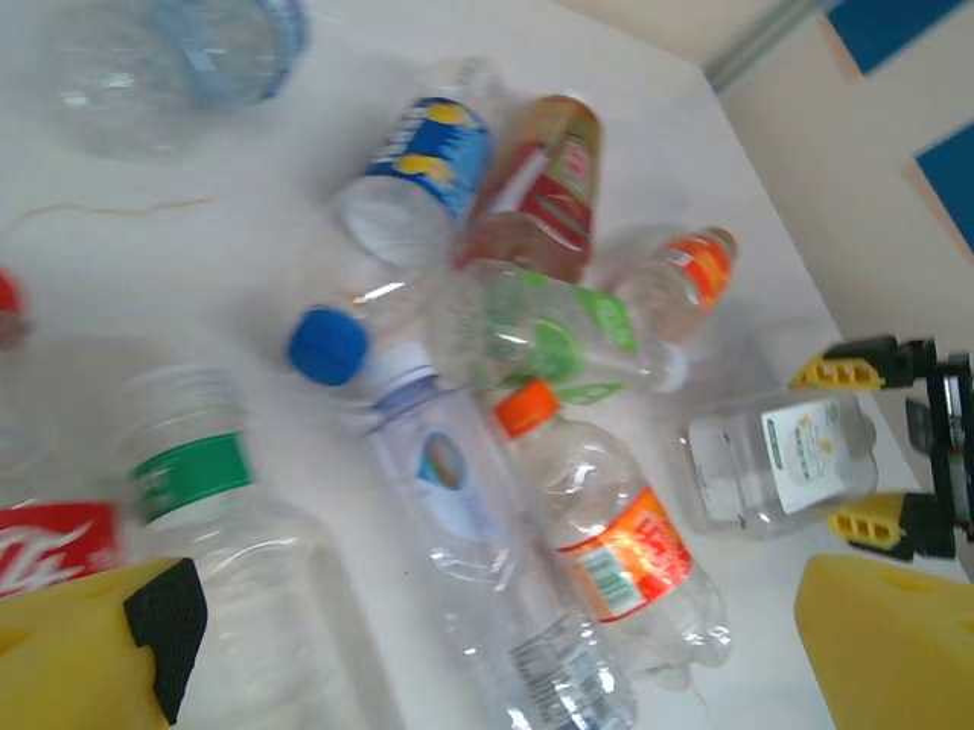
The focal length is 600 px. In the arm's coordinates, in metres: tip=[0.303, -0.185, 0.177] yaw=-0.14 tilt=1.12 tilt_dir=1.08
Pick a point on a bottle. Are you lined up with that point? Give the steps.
Bottle: at (658, 604)
Spot straight below the gripper: (234, 668)
Offset right in the picture ≈ 0.169 m
Offset up in the picture ≈ 0.030 m
Picture right, in the arm's axes = (cos(yaw), sin(yaw)) = (cos(-0.14), sin(-0.14)) = (0.990, -0.140)
Picture up, in the arm's axes = (-sin(yaw), cos(yaw)) = (0.140, 0.990)
Move = offset right × picture right + offset up × picture up = 0.169 × (0.990, -0.140) + 0.030 × (0.140, 0.990) = (0.172, 0.006) m
New position = tip + move = (0.303, -0.185) + (0.172, 0.006) = (0.475, -0.179) m
Distance to move = √(0.172² + 0.006²) = 0.172 m
Lined up (within 0.02 m)? 0.172 ≥ 0.02, so no
